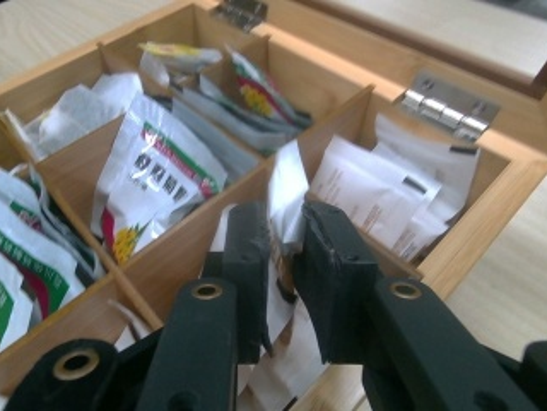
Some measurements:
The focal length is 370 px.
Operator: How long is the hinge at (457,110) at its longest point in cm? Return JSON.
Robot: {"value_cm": 3.8}
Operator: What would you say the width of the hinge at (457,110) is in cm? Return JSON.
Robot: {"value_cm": 1.8}
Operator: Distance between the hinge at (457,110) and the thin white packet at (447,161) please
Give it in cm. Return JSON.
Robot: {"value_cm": 2.3}
